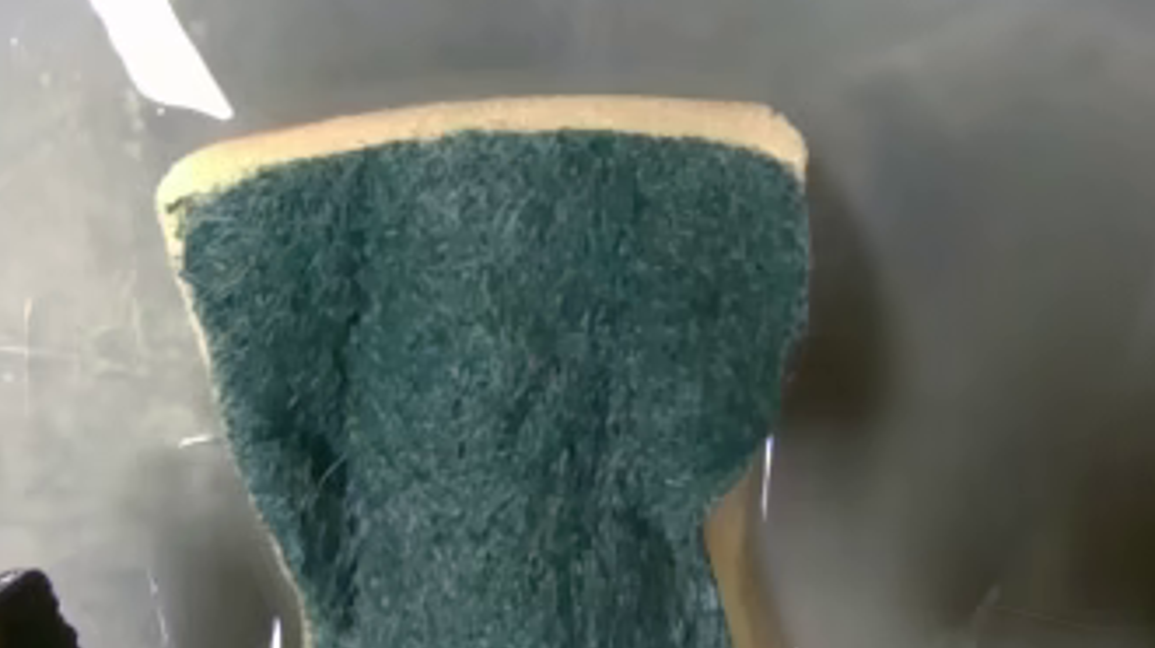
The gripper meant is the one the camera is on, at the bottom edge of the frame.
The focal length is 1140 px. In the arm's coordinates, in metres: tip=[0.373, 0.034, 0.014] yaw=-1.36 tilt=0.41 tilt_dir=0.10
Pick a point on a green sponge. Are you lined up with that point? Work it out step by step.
Green sponge: at (505, 439)
Spot straight below the gripper: (631, 631)
Gap right in the picture ≈ -0.011 m
Gap up in the picture ≈ 0.018 m
Picture right, in the arm's axes = (cos(yaw), sin(yaw)) = (cos(-1.36), sin(-1.36)) = (0.209, -0.978)
Picture up, in the arm's axes = (-sin(yaw), cos(yaw)) = (0.978, 0.209)
Move = gap right * picture right + gap up * picture up = -0.011 * (0.209, -0.978) + 0.018 * (0.978, 0.209) = (0.015, 0.015) m
Target = tip + move = (0.373, 0.034) + (0.015, 0.015) = (0.388, 0.049) m
Length of the move = sqrt(0.015^2 + 0.015^2) = 0.021 m
Lined up (within 0.02 m)? 0.021 >= 0.02, so no
